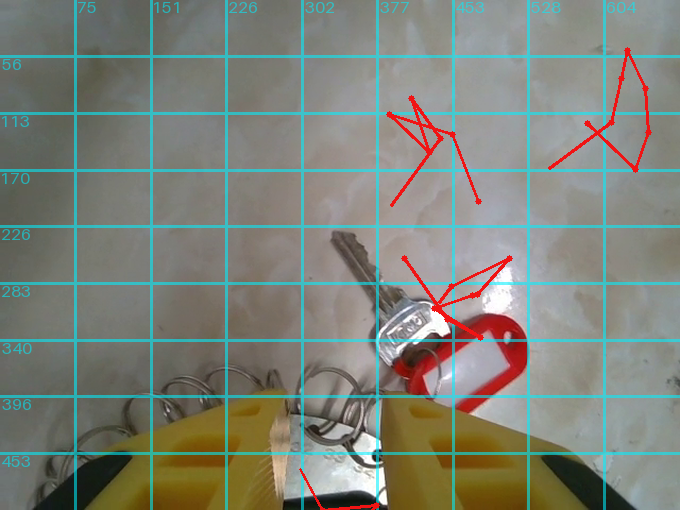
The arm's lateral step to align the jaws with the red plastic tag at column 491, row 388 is 0.050 meters to the right.
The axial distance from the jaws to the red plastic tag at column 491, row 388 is 0.034 meters.
